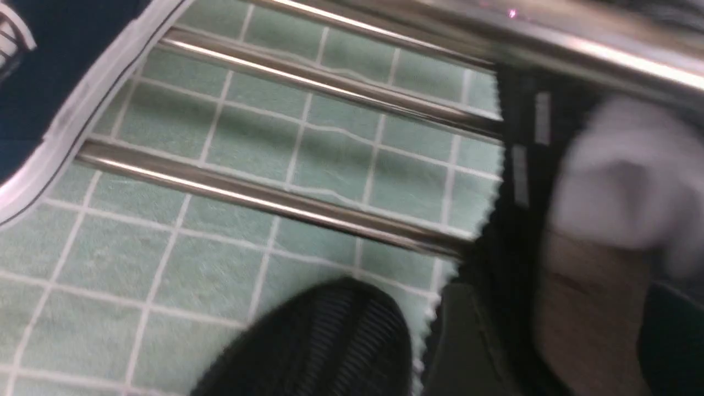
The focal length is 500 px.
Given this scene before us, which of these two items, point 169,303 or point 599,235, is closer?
point 599,235

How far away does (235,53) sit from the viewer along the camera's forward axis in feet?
0.976

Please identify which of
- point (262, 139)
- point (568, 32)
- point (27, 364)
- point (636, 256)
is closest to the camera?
point (568, 32)

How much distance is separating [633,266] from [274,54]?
0.229 metres

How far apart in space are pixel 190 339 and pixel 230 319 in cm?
2.2

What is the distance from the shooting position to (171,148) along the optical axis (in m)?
0.281

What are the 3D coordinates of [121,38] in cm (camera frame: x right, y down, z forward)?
(-8.7, -6.1, 18.2)

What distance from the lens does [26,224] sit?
25.7cm

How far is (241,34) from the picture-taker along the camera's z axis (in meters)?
0.304

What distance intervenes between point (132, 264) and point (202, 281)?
1.43 inches

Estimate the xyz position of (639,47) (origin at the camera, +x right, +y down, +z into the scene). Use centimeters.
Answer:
(8.1, -4.7, 14.7)

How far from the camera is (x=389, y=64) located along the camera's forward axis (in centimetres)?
31.7

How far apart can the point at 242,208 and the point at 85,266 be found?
0.272 ft

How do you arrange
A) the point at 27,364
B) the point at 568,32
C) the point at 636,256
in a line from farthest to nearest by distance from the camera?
the point at 27,364 > the point at 636,256 > the point at 568,32

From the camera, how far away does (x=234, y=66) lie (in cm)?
29.9

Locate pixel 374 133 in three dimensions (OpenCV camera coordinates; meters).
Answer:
(0.007, -0.045, 0.303)

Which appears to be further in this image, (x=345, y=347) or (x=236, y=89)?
(x=236, y=89)

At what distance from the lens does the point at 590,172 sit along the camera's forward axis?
0.547 ft

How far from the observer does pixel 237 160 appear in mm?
285

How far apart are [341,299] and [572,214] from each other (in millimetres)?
137

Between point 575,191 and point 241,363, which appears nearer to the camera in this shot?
point 575,191

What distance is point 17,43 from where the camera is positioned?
0.151m

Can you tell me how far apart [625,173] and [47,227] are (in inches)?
10.51
